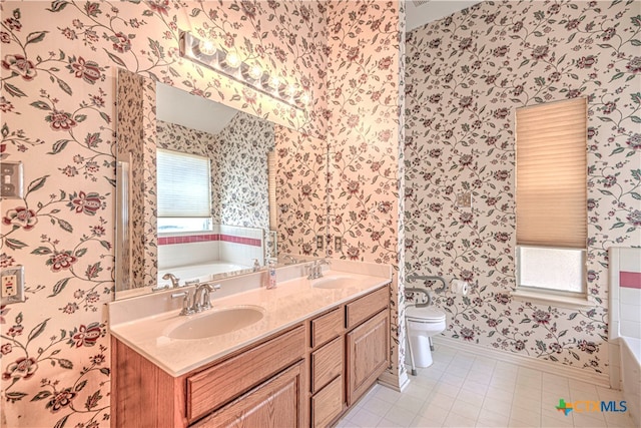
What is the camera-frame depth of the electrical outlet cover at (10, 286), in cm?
95.0
